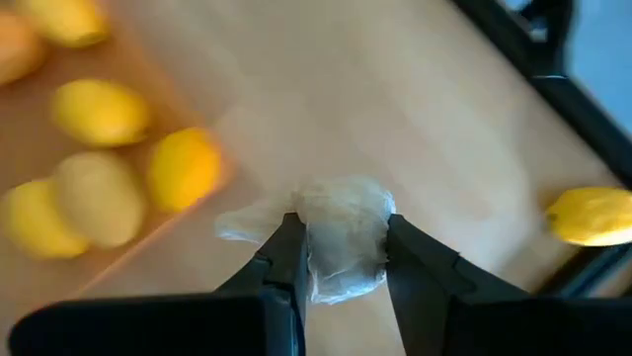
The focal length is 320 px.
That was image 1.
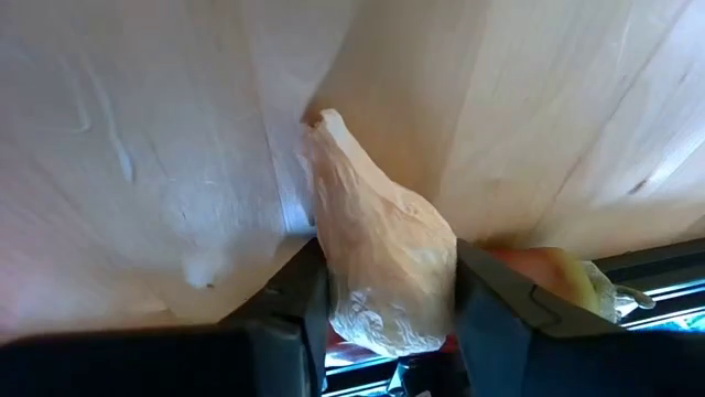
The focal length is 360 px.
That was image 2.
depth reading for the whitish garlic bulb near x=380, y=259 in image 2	8.4 cm
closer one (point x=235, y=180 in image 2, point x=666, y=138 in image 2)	point x=235, y=180 in image 2
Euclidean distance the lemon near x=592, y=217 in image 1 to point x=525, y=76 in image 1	13.4 cm
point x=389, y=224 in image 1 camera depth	9.5 cm
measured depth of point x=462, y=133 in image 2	9.5 cm
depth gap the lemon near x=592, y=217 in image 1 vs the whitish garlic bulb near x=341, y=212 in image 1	16.5 cm
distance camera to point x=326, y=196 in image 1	10.2 cm
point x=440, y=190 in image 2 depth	11.1 cm
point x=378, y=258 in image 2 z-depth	8.4 cm
